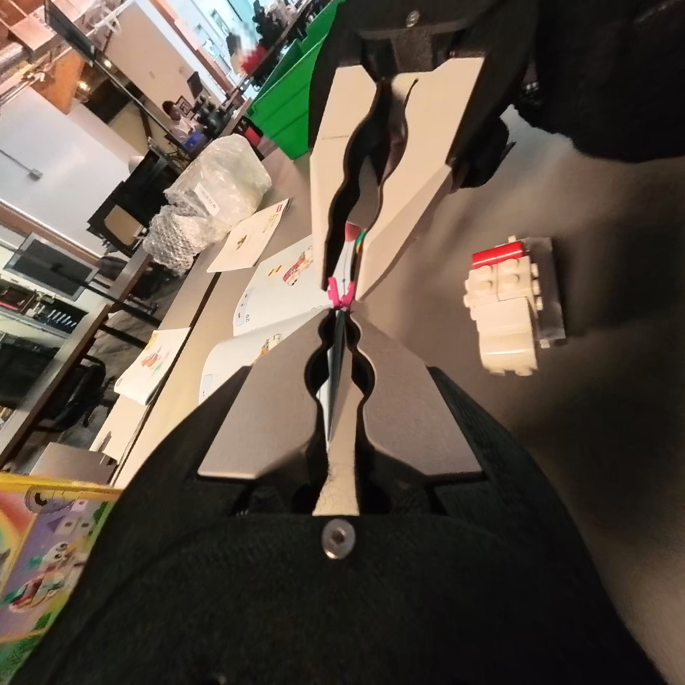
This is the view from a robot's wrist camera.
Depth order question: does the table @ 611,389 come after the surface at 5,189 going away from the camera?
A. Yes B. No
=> B. No
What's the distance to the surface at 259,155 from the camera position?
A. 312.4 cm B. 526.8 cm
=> A. 312.4 cm
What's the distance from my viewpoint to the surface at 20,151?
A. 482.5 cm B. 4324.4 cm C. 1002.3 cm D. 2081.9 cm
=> A. 482.5 cm
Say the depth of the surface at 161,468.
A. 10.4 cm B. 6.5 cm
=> B. 6.5 cm
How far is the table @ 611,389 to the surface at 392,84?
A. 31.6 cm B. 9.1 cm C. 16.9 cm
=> C. 16.9 cm
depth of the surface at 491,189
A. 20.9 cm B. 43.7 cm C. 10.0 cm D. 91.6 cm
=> A. 20.9 cm
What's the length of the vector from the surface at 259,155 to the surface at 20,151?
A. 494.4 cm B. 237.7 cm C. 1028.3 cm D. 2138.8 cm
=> A. 494.4 cm
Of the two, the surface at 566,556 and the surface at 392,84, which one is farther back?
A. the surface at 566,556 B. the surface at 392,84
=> B. the surface at 392,84
